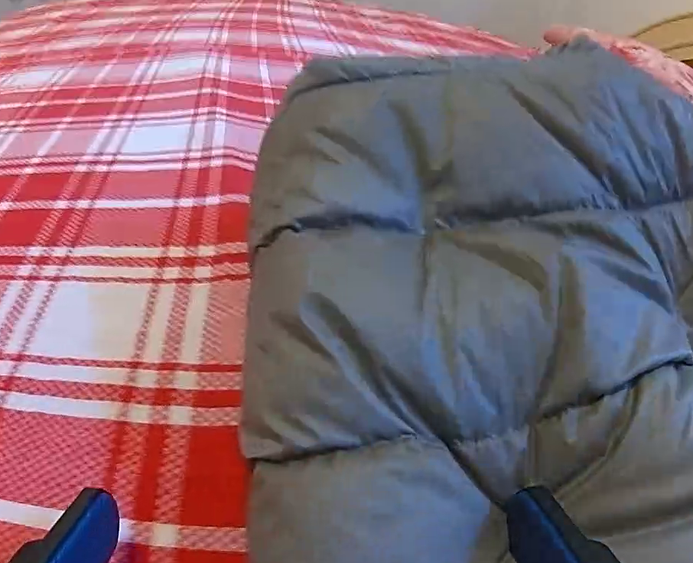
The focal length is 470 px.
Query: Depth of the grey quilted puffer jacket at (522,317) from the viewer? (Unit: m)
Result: Depth: 0.105 meters.
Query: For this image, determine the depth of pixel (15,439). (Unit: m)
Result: Approximately 0.114 meters.
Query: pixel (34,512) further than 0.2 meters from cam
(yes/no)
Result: No.
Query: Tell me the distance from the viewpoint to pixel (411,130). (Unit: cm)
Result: Around 12.7 centimeters.
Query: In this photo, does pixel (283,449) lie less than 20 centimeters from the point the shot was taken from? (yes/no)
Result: Yes.
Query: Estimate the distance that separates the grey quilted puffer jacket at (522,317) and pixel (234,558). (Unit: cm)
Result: roughly 9.5 centimeters
